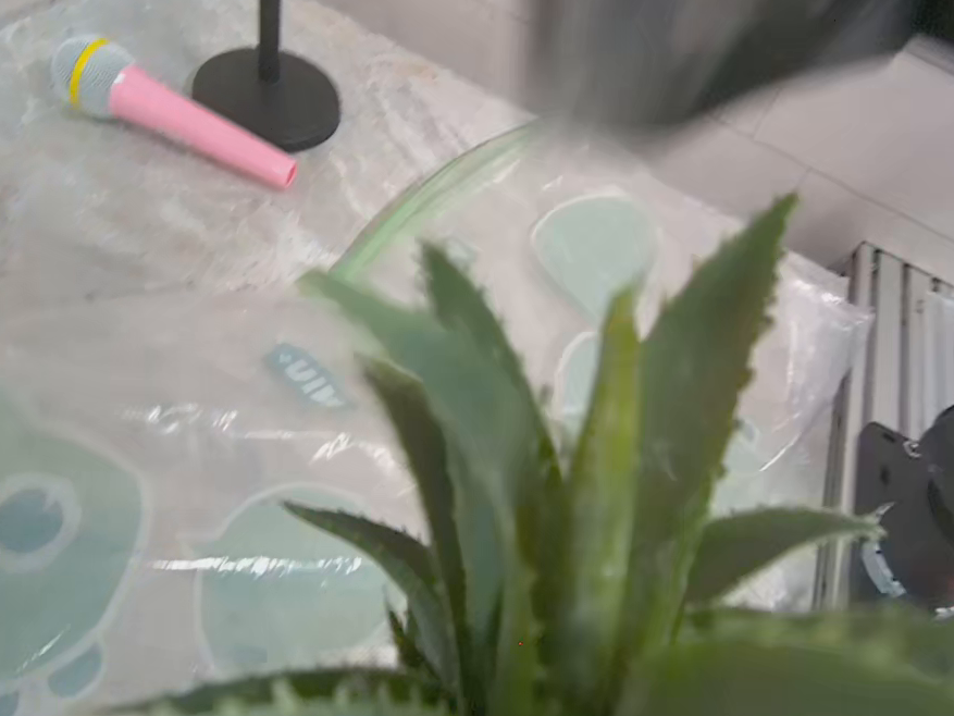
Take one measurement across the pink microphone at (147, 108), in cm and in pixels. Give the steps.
Physical size ≈ 16.8 cm
Edges: (57, 52), (268, 184)
Apparent size = √((268 - 57)² + (184 - 52)²) = 249 px
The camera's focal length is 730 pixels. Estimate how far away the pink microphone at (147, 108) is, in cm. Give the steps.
Depth = focal length × physical size / apparent size = 730 × 16.8 / 249 = 49.3 cm
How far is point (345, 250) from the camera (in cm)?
52.1
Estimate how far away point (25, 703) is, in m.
0.31
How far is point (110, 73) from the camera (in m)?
0.51
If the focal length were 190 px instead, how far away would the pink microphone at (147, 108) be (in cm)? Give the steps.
Depth = focal length × physical size / apparent size = 190 × 16.8 / 249 = 12.8 cm
